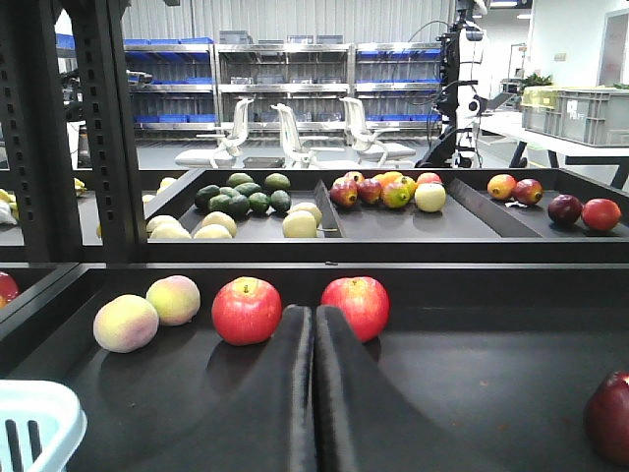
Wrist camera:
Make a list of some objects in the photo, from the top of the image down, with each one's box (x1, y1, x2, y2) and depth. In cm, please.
black produce bin: [144, 169, 629, 264], 120.9 cm
red apple: [416, 172, 442, 186], 147.0 cm
dark red apple: [358, 178, 382, 205], 137.7 cm
dark red apple: [330, 178, 358, 207], 134.2 cm
dark red apple: [511, 179, 543, 206], 134.7 cm
dark red apple: [547, 195, 583, 226], 117.6 cm
red apple: [581, 199, 622, 231], 112.3 cm
pale yellow fruit: [288, 202, 322, 226], 111.9 cm
pale yellow fruit: [282, 210, 316, 238], 103.0 cm
pale yellow fruit: [201, 211, 237, 237], 105.2 cm
pale yellow fruit: [149, 222, 192, 239], 95.3 cm
pale yellow fruit: [194, 224, 232, 239], 96.1 cm
pale yellow fruit: [145, 275, 200, 325], 72.6 cm
red apple: [321, 276, 390, 342], 67.2 cm
red apple: [211, 276, 282, 345], 66.0 cm
pale yellow fruit: [93, 294, 159, 353], 64.9 cm
red apple: [584, 372, 629, 466], 46.4 cm

